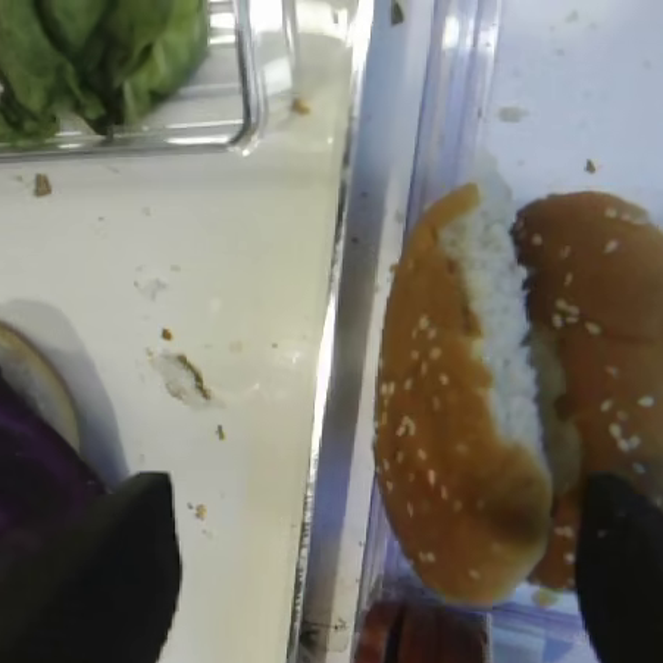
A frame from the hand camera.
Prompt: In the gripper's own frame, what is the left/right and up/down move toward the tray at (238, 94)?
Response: 3.9 centimeters left, 6.1 centimeters up

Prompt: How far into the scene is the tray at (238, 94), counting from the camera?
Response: about 20.7 centimeters

